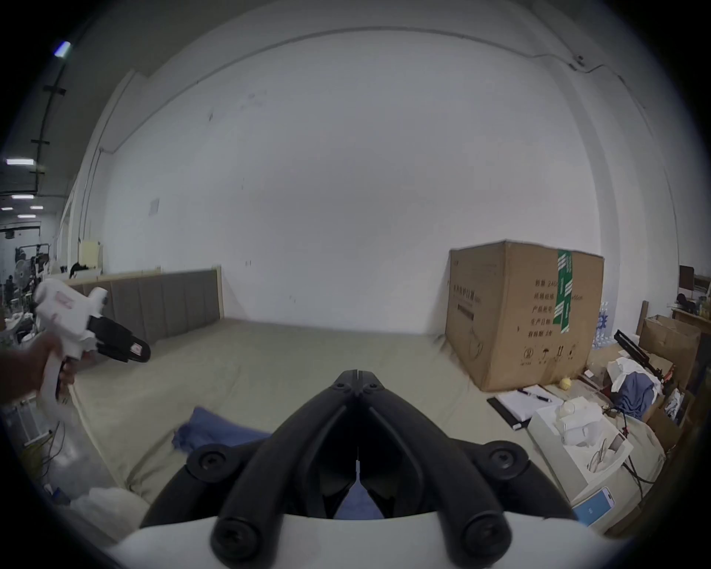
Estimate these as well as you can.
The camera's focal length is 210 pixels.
<question>What is the true 3D distance from the spot at (x=434, y=290) to the spot at (x=447, y=143)?
[A] 55 centimetres
[B] 91 centimetres
[C] 248 centimetres
[D] 150 centimetres</question>
<answer>[B]</answer>
<question>What is the true 3D distance from the spot at (x=446, y=295) to the spot at (x=380, y=312)?
[A] 14 centimetres
[B] 23 centimetres
[C] 39 centimetres</question>
<answer>[C]</answer>
<question>What is the true 3D distance from the spot at (x=501, y=397) to the spot at (x=501, y=395)? Roughly is fine.</question>
<answer>1 centimetre</answer>
<question>Which is farther away in this picture, the spot at (x=210, y=178) or the spot at (x=447, y=143)?
[A] the spot at (x=210, y=178)
[B] the spot at (x=447, y=143)</question>
<answer>[A]</answer>
<question>Give me the depth of the spot at (x=434, y=290).
[A] 114 centimetres
[B] 217 centimetres</question>
<answer>[A]</answer>
